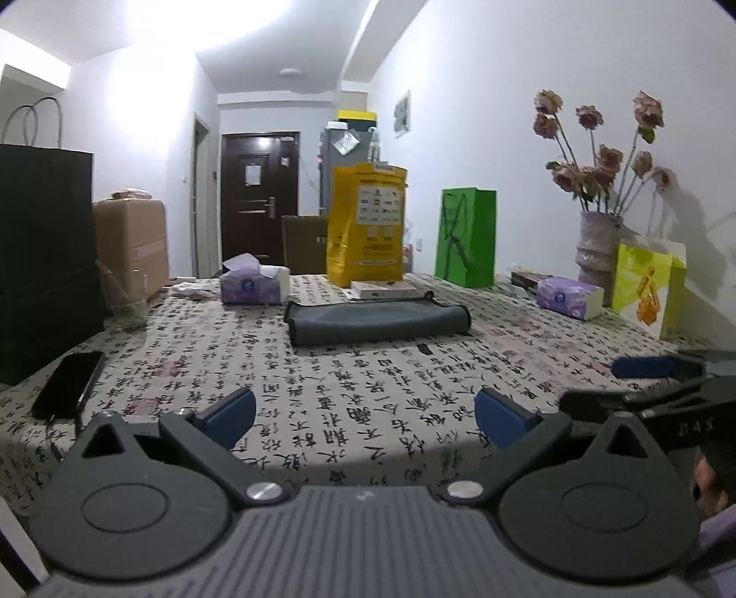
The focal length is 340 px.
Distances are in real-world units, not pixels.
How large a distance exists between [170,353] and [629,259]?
930 millimetres

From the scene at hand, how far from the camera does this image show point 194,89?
2899mm

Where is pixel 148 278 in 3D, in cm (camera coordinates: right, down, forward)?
(-48.6, -6.4, 65.8)

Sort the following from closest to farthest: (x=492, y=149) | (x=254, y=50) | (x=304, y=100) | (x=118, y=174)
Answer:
(x=492, y=149)
(x=118, y=174)
(x=254, y=50)
(x=304, y=100)

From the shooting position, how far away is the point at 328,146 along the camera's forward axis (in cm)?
320.6

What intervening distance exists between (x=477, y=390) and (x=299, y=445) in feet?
0.690

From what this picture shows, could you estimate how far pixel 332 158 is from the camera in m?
3.246

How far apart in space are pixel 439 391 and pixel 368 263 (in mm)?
530

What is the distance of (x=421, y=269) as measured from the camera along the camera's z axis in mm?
2358

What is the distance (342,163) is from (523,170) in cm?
242.8

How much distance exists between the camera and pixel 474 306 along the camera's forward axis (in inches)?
28.46

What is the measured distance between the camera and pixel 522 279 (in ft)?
3.007

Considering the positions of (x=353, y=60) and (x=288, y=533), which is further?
(x=353, y=60)

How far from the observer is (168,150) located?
2491 mm

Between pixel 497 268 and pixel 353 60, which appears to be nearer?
pixel 497 268

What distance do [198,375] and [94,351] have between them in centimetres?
18.5

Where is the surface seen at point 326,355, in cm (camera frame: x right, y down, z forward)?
(-5.3, 6.6, 46.3)

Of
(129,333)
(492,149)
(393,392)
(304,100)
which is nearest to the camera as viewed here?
(393,392)

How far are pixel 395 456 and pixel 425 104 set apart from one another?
2.345 metres

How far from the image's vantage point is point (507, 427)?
10.9 centimetres

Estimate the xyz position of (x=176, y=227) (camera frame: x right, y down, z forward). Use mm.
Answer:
(-1870, -785, 2971)

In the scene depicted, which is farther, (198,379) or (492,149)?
(492,149)

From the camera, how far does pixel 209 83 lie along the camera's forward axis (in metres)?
3.415
